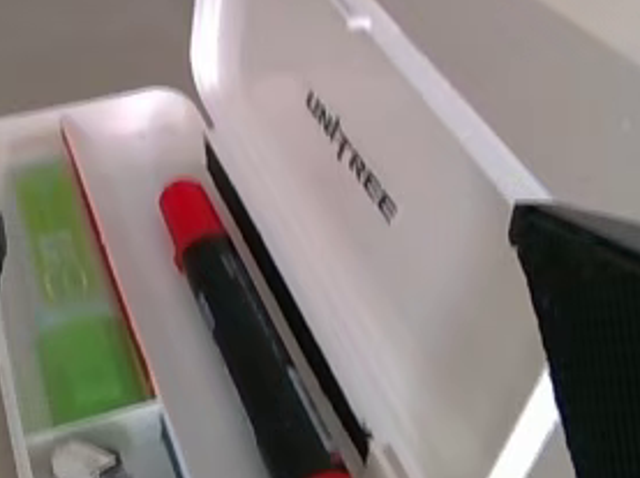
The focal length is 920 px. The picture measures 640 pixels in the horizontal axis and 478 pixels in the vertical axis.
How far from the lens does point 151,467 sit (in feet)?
0.787

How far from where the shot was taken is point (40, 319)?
0.257 m

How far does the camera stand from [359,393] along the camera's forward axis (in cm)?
24.0

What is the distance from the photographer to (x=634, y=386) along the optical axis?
0.270 ft

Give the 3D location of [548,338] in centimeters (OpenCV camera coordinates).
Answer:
(2.4, 1.0, 10.1)

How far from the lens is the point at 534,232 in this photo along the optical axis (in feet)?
0.339

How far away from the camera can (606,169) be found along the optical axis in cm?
34.4

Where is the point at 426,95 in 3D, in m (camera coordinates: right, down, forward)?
(0.022, -0.030, 0.194)

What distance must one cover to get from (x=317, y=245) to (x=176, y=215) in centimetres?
4.8

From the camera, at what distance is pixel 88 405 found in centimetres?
23.6

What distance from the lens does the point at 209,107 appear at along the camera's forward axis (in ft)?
1.027

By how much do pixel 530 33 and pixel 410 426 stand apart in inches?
9.31

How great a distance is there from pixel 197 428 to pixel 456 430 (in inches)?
3.00

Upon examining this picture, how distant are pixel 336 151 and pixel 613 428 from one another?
0.164 meters

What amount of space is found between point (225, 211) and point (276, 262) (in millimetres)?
38

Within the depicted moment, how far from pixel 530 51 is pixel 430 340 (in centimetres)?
21.9

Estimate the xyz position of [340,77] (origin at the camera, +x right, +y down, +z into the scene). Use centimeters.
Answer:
(0.5, -4.1, 22.9)

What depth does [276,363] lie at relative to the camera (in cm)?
24.4
